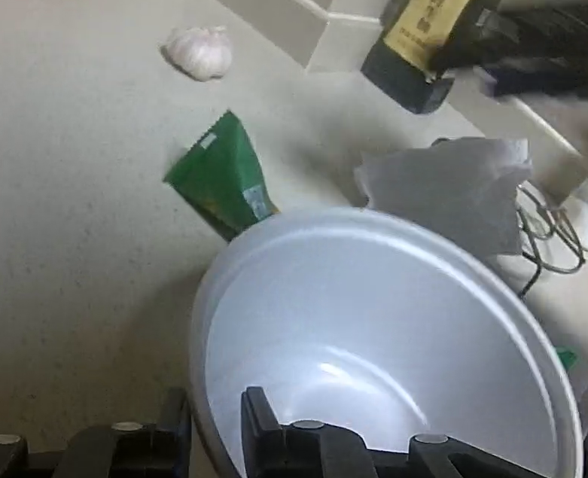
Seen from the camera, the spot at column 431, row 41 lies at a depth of 528 mm.
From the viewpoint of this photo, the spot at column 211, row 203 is 305 mm away.
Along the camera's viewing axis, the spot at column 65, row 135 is 311 mm out.
